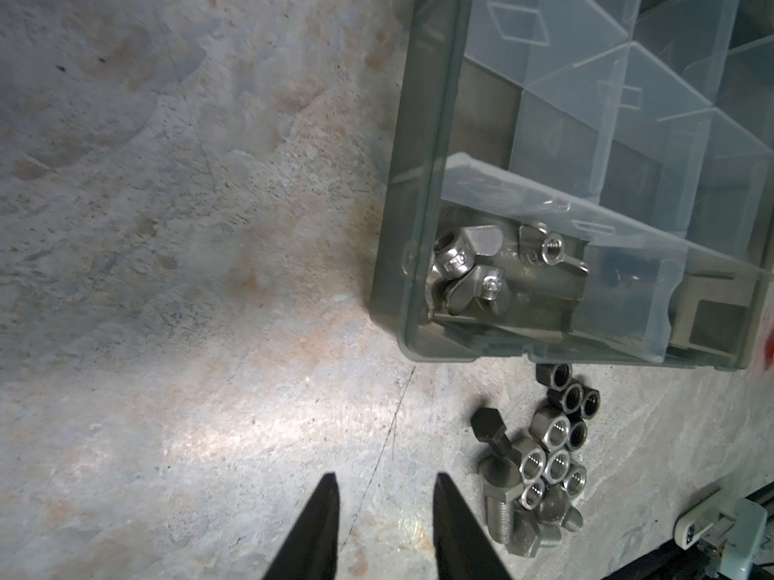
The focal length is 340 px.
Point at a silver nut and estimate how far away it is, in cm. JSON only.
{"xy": [550, 423], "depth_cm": 22.3}
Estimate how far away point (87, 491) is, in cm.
12.8
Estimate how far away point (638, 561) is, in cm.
32.7
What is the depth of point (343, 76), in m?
0.147
